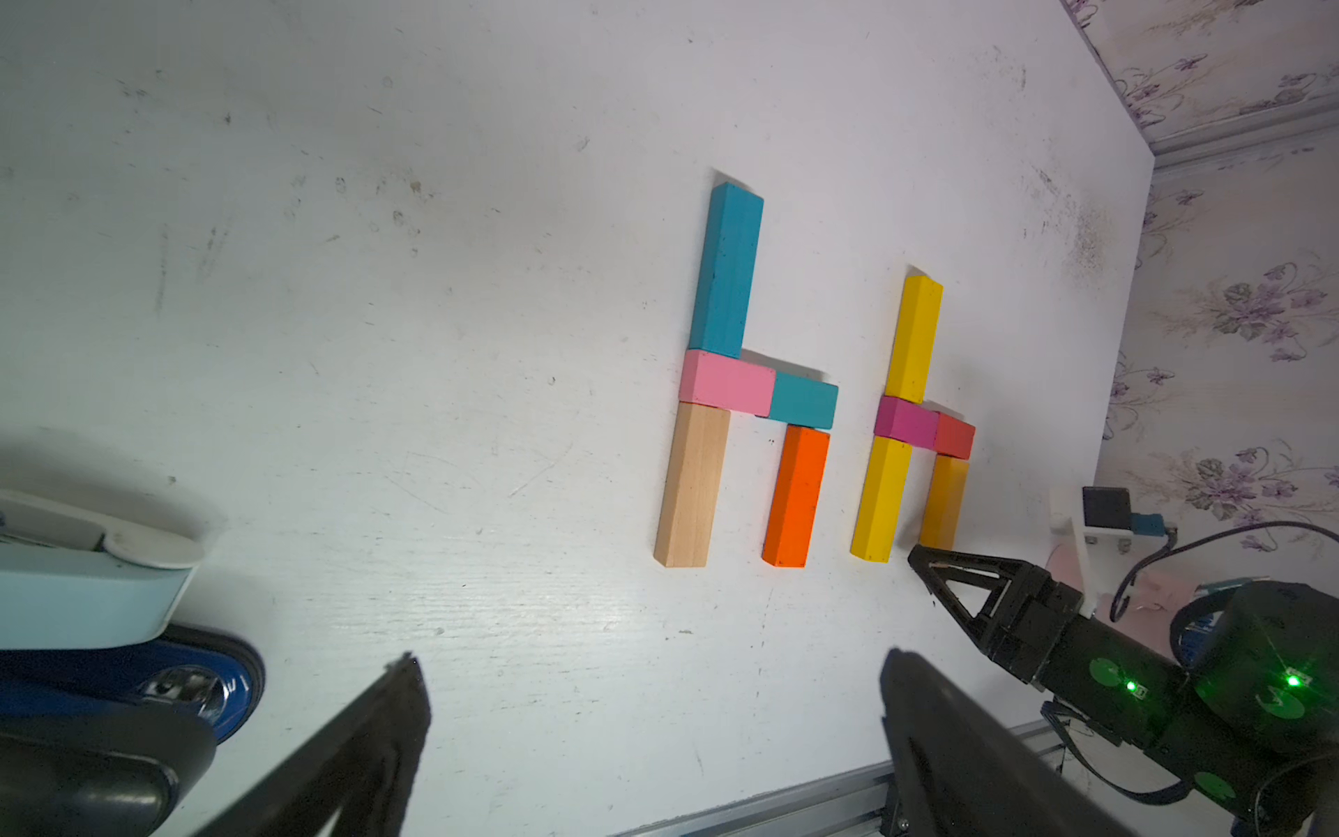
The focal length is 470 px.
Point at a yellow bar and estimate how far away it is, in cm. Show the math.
Location: (890, 457)
Opposite edges: (869, 560), (894, 440)
Size in pixels = √((894 − 869)² + (560 − 440)²) = 123 px
Physical size ≈ 9.0 cm
Distance from the camera = focal length × physical size / size in pixels = 470 × 9.0 / 123 = 34.4 cm
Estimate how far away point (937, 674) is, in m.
0.085
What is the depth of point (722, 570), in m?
0.306
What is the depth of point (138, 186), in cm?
15.9
